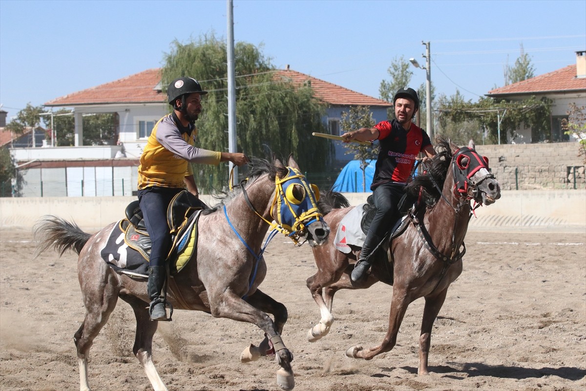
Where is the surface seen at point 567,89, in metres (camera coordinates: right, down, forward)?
(15.98, -6.16, 38.62)

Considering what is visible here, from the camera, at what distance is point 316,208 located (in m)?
5.04

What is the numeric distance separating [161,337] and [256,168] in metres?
3.65

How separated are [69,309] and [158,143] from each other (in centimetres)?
497

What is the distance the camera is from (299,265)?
13.6 meters

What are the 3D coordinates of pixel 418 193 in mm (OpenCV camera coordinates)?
(1305, -18, 6906)

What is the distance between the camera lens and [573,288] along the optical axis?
10.5m

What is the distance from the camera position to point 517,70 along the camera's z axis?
7169cm

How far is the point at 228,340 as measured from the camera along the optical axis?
796cm

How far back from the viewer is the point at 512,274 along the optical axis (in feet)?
38.9

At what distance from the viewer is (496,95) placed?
41.0 metres

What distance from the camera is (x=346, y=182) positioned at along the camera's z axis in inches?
1175

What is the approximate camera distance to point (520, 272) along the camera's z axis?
12.0 m

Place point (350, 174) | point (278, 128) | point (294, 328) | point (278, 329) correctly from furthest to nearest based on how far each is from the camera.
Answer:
point (278, 128) → point (350, 174) → point (294, 328) → point (278, 329)

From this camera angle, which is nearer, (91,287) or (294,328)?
(91,287)

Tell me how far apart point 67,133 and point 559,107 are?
49342 millimetres

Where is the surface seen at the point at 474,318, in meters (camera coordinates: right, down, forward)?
(2.42, 1.64, 8.81)

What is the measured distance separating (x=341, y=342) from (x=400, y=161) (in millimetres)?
2260

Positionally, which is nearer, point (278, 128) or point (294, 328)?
point (294, 328)

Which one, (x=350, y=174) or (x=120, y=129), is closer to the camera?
(x=350, y=174)

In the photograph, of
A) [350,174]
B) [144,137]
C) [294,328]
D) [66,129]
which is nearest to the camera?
[294,328]

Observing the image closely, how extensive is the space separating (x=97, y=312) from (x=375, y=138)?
127 inches

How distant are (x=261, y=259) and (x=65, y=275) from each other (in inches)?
330
